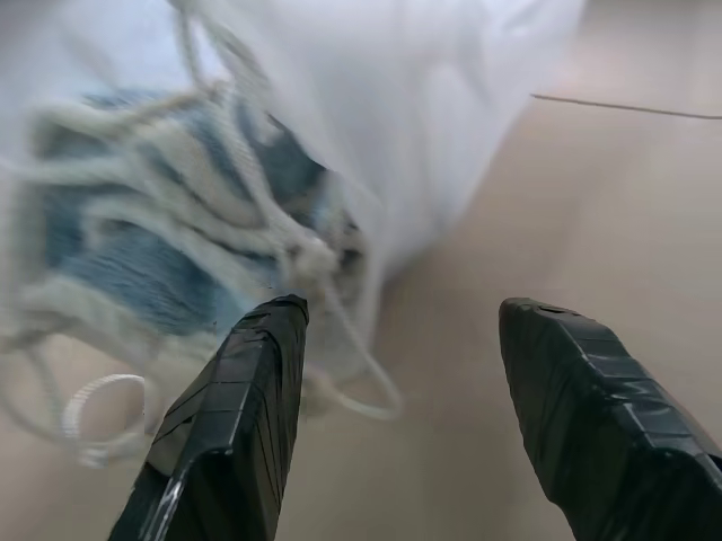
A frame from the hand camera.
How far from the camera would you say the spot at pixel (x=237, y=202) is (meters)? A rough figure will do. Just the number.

0.09

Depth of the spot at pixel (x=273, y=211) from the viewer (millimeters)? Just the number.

92

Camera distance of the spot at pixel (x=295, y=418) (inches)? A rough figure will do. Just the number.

3

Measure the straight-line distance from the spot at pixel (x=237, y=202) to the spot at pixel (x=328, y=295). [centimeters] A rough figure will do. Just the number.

3

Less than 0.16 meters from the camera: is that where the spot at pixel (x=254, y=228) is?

yes

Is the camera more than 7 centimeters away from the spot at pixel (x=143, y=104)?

yes

